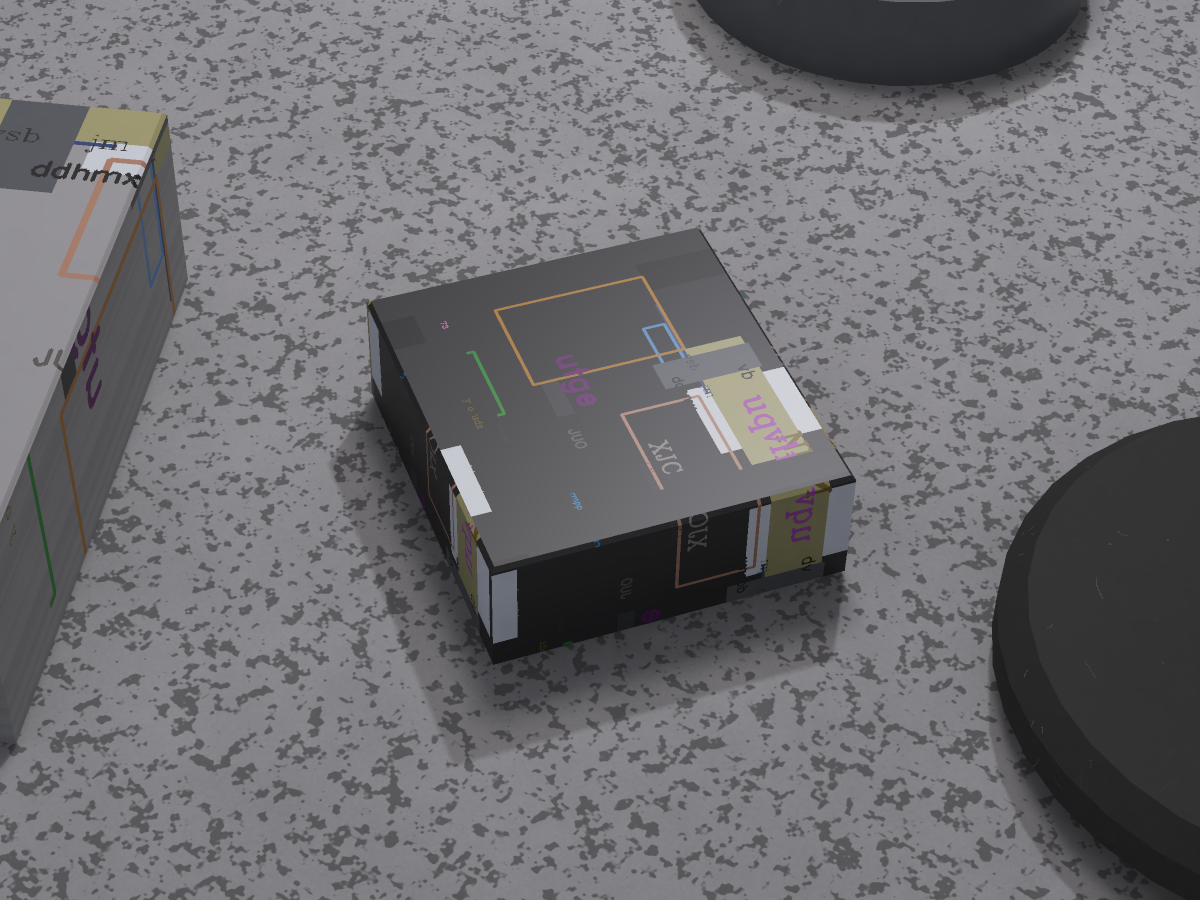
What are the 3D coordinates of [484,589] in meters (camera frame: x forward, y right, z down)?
(0.465, -0.021, 0.026)

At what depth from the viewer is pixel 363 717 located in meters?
0.47

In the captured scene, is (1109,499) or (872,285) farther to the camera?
(872,285)

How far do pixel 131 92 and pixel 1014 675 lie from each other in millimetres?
267

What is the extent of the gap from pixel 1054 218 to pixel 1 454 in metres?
0.25

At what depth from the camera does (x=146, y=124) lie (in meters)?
0.52

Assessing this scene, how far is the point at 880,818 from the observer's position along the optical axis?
0.45 metres

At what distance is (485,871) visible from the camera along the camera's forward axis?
1.447ft

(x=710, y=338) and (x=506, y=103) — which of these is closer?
(x=710, y=338)

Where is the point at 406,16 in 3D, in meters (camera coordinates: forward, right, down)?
(0.625, -0.048, -0.107)

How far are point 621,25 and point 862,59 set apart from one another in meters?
0.06

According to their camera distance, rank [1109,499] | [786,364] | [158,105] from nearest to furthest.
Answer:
[1109,499]
[786,364]
[158,105]

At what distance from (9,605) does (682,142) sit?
0.21 m

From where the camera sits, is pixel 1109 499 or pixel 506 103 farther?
pixel 506 103

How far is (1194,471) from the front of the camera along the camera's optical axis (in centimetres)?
49.0

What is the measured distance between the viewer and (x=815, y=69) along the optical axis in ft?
2.00

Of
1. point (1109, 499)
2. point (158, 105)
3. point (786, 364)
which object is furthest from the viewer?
point (158, 105)

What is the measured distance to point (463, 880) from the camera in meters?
0.44

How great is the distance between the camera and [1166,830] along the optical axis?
0.43 m

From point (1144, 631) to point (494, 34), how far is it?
24.4 cm

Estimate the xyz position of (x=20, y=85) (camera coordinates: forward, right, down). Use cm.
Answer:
(60.2, -13.8, -8.7)

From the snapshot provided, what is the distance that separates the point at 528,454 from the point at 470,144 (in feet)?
0.44

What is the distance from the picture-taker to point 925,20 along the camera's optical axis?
595mm
